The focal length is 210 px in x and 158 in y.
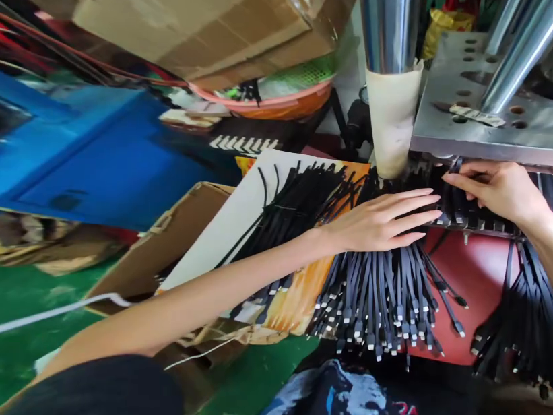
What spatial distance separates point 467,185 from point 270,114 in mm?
537

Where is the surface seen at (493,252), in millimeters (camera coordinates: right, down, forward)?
(329, 102, 234)

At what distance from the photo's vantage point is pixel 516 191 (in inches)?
5.49

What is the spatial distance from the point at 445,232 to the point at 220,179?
0.942 m

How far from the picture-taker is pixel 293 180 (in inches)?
17.74

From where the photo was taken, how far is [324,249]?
0.276m

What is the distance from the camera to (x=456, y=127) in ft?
0.424

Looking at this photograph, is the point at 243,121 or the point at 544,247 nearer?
the point at 544,247

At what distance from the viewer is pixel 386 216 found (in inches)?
9.07

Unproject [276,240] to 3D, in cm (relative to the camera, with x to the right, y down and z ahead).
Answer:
(0.1, 6.9, 37.5)

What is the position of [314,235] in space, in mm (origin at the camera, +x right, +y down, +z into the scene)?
(45, 49, 289)

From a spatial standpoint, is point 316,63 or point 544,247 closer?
point 544,247

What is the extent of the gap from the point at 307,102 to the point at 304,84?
51 mm

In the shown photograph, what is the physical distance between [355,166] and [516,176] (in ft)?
0.967

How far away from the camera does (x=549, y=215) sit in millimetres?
118

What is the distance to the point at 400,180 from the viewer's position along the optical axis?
14.06 inches

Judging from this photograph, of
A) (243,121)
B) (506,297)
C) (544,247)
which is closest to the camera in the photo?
(544,247)

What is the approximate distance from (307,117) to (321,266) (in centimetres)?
52.6

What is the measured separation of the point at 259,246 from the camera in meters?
0.385

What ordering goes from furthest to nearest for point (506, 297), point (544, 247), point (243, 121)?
point (243, 121), point (506, 297), point (544, 247)

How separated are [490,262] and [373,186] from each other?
273 millimetres

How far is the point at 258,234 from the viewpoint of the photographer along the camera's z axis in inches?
15.45
